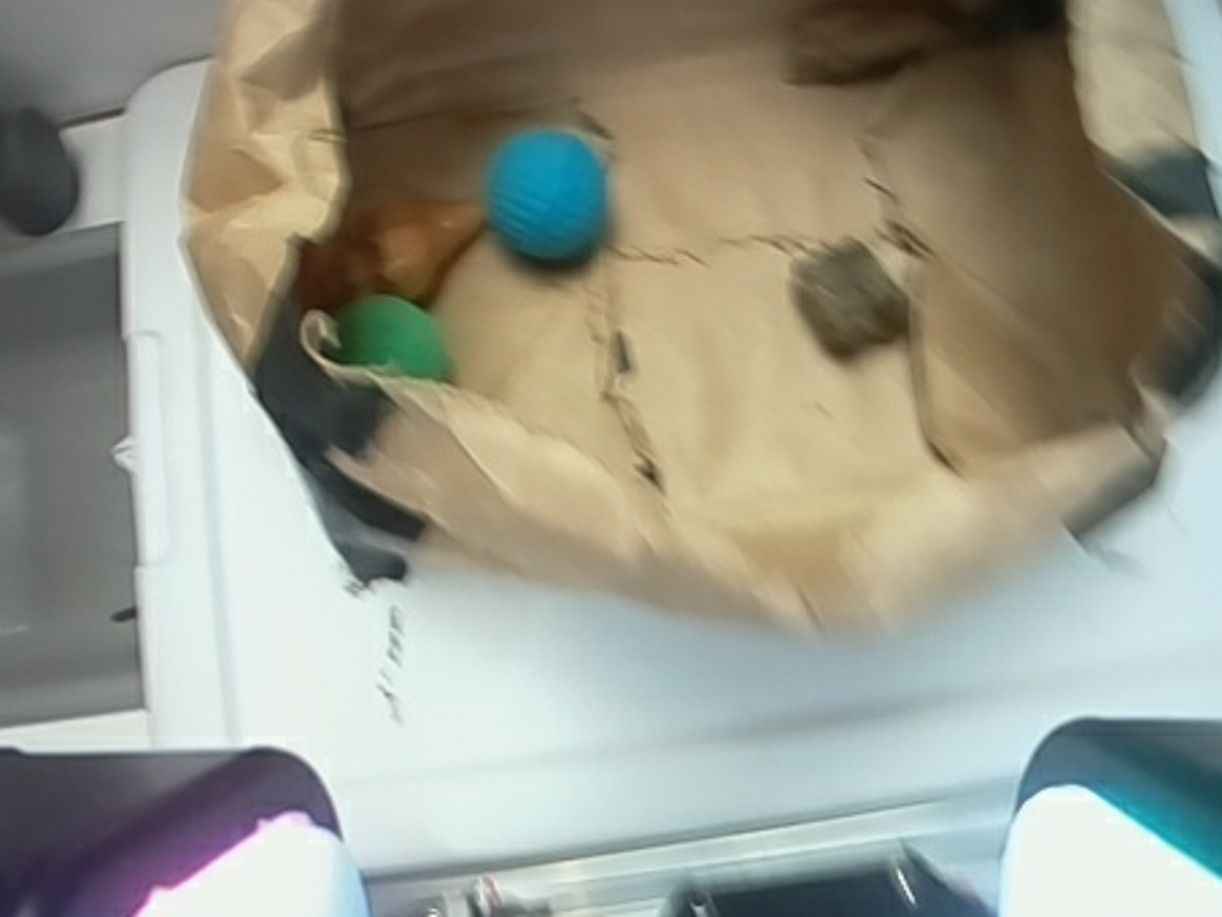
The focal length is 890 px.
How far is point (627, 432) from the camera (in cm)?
29.5
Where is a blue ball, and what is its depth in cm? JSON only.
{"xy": [548, 179], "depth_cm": 27.5}
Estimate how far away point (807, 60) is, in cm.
30.5
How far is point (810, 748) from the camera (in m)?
0.28
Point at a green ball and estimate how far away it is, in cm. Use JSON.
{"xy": [387, 335], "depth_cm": 27.2}
